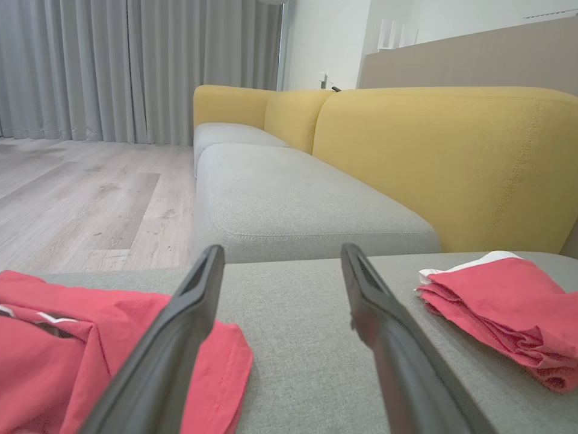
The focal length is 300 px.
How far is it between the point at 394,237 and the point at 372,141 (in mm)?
545

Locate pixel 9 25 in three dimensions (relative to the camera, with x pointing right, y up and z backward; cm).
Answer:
(-252.1, 173.8, -251.1)

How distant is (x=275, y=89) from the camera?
3432mm

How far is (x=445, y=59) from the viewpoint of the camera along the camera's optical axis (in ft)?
3.878

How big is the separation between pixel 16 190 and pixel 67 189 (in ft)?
0.778

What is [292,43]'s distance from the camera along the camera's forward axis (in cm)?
288.1

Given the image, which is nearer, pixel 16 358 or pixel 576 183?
pixel 16 358

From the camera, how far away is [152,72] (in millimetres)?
3011

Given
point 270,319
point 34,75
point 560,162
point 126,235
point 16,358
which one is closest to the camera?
point 16,358

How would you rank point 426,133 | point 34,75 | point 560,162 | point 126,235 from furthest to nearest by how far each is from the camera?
point 34,75 > point 126,235 > point 426,133 > point 560,162

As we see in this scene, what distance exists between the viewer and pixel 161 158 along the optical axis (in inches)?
101.54

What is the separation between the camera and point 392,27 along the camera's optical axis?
5.531 ft

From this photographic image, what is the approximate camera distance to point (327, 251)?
60.8 cm

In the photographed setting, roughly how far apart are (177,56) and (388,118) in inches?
111.20

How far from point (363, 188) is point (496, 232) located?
34.7 cm

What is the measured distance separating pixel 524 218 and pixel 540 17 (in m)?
0.712

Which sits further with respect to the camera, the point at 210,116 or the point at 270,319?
the point at 210,116

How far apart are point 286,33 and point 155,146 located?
178.3 cm

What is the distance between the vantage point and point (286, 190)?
0.753m

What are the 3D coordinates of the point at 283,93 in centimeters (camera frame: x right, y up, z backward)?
(-3.9, 92.6, -224.1)

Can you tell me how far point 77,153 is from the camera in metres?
2.460

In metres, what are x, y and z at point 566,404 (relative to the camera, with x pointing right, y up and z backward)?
(0.215, -0.145, -0.215)

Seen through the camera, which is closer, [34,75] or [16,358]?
[16,358]
